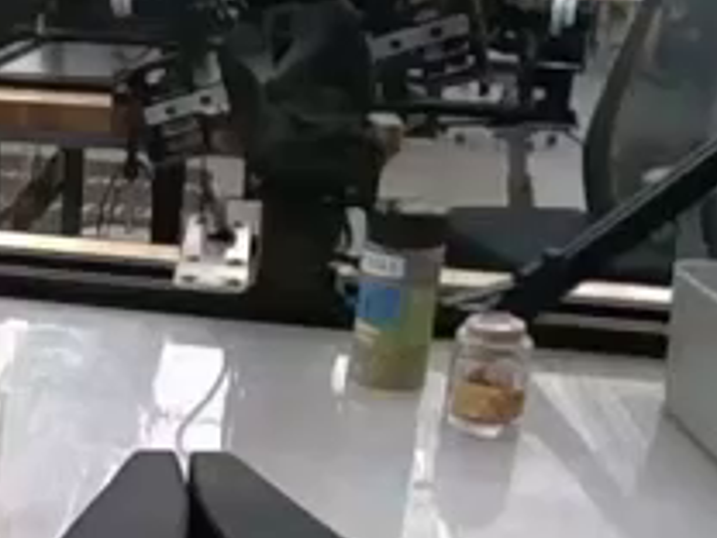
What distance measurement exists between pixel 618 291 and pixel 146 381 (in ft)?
1.22

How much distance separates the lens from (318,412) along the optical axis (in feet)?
2.02

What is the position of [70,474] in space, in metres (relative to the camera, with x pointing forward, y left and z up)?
(0.502, 0.133, -0.095)

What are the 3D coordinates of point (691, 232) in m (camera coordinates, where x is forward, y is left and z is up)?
(2.134, -0.558, 0.060)

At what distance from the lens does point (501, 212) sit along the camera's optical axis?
2.58 meters

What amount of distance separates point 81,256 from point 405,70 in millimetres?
310

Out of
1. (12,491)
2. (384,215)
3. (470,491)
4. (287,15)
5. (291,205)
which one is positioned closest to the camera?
(12,491)

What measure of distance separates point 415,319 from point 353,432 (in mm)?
89

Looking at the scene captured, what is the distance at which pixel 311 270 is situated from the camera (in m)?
0.75

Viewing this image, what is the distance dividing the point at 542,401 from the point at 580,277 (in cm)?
12.2

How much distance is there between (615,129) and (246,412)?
76.58 inches

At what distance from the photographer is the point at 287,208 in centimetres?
74.6

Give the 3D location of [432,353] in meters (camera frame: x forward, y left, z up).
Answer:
(0.722, -0.042, -0.053)

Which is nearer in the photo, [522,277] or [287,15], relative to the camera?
[287,15]

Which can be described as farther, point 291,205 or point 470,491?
point 291,205

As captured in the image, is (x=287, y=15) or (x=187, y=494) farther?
(x=287, y=15)

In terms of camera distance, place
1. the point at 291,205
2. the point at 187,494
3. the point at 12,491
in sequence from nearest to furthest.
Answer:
the point at 187,494, the point at 12,491, the point at 291,205

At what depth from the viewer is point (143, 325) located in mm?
709

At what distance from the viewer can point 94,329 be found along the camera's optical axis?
2.269 feet

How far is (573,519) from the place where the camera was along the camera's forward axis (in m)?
0.54

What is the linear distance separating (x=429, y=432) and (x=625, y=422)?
0.379ft

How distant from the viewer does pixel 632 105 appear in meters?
2.40

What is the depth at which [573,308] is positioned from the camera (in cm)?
82.2
